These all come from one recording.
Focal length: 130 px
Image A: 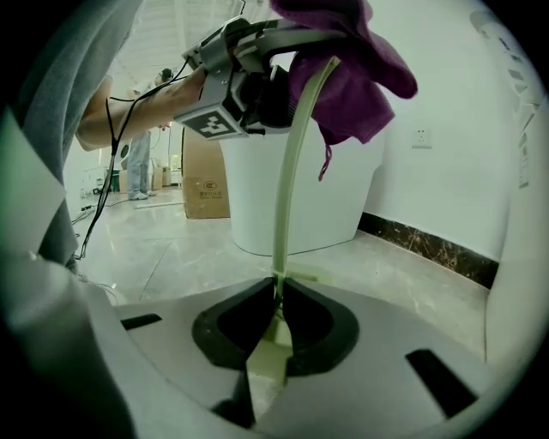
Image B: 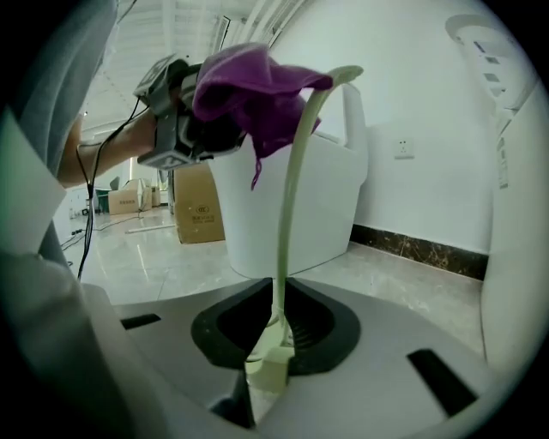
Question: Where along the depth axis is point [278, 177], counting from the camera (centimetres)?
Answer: 28.8

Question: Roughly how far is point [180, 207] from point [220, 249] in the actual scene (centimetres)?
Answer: 31.0

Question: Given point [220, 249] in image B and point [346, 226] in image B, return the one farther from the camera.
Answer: point [220, 249] in image B

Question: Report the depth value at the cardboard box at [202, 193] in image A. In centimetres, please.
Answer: 62.4

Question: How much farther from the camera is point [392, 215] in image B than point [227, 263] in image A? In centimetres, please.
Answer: 14.5

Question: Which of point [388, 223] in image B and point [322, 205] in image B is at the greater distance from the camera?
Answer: point [388, 223] in image B

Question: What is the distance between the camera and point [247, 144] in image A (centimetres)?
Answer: 24.7

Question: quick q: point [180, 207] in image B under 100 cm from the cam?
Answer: yes

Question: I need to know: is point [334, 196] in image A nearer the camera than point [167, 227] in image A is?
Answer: yes

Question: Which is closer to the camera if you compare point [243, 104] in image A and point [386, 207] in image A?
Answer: point [243, 104] in image A

